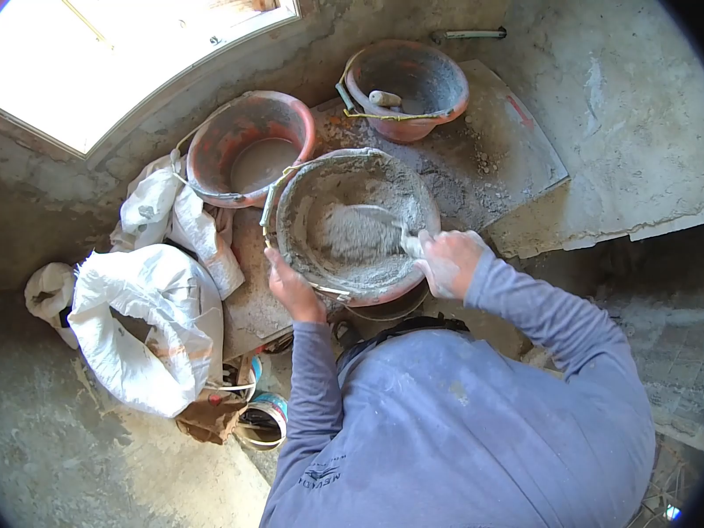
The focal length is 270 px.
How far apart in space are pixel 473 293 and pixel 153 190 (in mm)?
662

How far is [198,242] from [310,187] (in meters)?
0.30

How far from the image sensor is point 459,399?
10.94 inches

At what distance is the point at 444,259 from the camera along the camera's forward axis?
35.0cm

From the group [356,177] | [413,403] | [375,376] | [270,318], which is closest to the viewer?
[413,403]

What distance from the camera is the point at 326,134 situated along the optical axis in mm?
686

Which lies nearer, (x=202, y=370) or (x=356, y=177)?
(x=202, y=370)

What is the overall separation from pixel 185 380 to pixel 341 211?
1.413 ft

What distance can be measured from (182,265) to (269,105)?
40.5 cm

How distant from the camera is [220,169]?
595mm

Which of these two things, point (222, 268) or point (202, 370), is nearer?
point (202, 370)

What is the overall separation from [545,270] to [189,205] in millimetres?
1950

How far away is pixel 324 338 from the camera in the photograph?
1.456 feet

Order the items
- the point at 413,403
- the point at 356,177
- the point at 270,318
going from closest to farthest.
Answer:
the point at 413,403
the point at 356,177
the point at 270,318

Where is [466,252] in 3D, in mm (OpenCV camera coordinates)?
(154, -15, 343)

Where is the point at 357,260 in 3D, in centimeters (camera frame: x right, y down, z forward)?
(1.2, -0.6, 55.6)

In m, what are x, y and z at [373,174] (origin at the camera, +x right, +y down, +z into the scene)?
(0.043, -0.178, 0.520)

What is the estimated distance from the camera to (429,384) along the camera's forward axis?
1.097 feet

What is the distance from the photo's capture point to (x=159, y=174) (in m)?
0.48

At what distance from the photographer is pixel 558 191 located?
0.75m

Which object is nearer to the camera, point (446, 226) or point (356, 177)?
point (356, 177)

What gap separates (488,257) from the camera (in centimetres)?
32.9

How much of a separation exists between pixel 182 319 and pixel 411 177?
0.50 m
